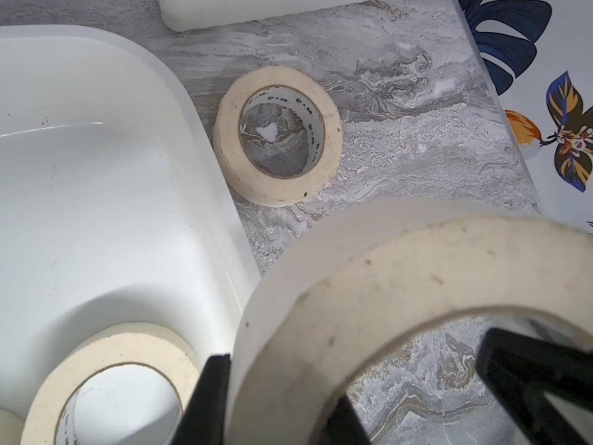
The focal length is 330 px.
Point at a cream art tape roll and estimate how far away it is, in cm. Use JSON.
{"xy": [275, 85], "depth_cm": 29.0}
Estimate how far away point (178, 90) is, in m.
0.21
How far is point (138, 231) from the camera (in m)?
0.27
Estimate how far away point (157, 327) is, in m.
0.26
